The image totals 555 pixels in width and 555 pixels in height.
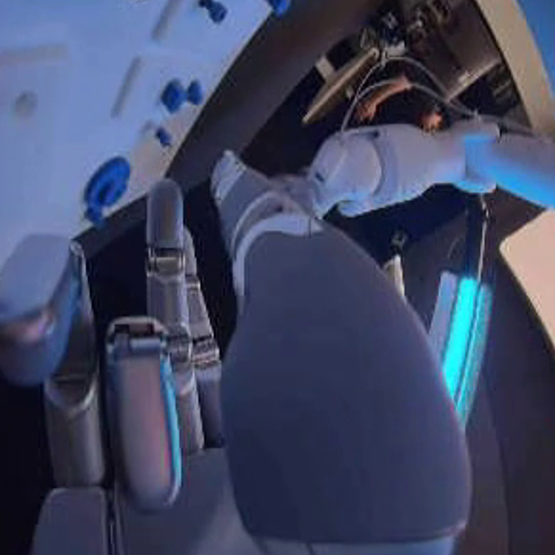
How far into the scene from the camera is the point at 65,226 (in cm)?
22.9

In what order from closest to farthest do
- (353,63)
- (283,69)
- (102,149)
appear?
1. (102,149)
2. (283,69)
3. (353,63)

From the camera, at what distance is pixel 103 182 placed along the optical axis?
225 mm

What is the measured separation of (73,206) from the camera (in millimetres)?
218

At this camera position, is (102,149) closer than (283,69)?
Yes

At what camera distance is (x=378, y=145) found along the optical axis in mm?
374

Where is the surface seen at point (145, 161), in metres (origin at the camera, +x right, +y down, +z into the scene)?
(-0.173, -0.128, 0.301)

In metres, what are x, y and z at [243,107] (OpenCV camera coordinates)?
(-0.063, -0.277, 0.477)

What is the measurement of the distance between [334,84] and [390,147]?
1368 millimetres

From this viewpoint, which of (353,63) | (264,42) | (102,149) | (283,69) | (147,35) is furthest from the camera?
(353,63)

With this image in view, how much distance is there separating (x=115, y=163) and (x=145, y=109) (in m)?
0.057

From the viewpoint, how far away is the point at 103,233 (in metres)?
0.365

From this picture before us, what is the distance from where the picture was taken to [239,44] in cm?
26.1

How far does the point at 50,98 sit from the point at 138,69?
77 mm

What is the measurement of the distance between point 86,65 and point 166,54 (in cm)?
7.9

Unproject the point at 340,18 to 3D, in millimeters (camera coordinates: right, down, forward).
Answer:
(140, -422, 421)

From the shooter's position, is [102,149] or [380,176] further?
[380,176]

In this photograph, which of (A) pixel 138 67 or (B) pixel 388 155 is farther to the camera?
(B) pixel 388 155

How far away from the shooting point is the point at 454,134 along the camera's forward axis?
0.423m

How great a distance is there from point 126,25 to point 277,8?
0.119m

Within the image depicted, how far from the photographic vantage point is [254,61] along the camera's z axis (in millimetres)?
340

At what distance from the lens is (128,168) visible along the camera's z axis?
0.252 meters

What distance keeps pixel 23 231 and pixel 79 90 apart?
129mm
